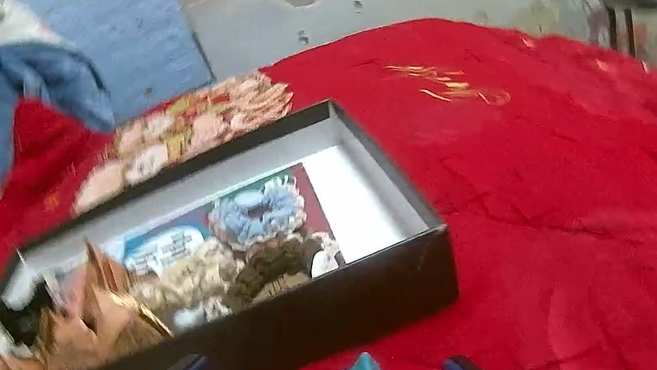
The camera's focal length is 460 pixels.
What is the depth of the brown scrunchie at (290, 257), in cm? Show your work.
True size ≈ 5.6 cm
Edge pixels: (226, 292), (321, 244)
Size in pixels = √((321 − 226)² + (292 − 244)²) = 106 px
Depth = focal length × true size ÷ size in pixels = 460 × 5.6 ÷ 106 = 24.3 cm
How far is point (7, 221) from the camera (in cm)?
56.4
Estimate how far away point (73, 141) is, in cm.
67.3
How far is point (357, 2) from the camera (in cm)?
98.1
